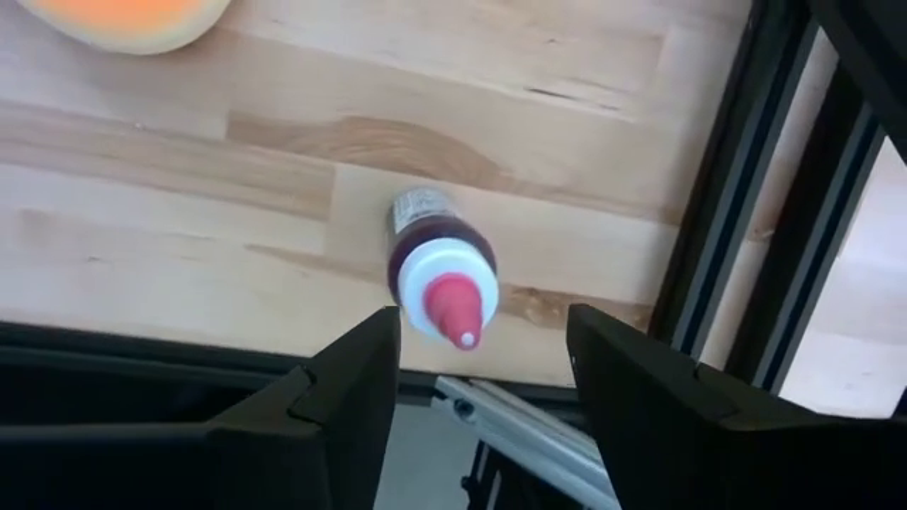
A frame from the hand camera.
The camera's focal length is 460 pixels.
fingertip plane to the black frame rail near x=737, y=213	122 millimetres.
the black frame rail near x=737, y=213 sideways distance from gripper	129 millimetres right.
